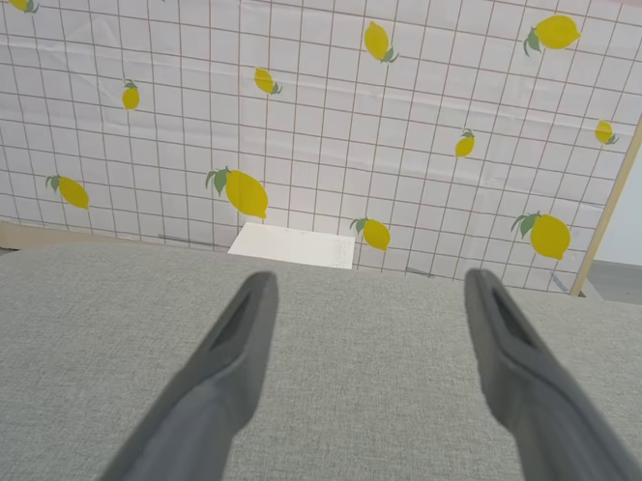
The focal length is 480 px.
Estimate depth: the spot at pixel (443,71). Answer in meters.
0.783
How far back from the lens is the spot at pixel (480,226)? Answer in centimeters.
90.2
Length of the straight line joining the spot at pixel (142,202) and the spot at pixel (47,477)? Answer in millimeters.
786
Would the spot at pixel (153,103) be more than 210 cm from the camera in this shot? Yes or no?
no
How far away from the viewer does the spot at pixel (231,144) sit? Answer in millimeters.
880
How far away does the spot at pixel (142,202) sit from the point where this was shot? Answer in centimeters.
95.8
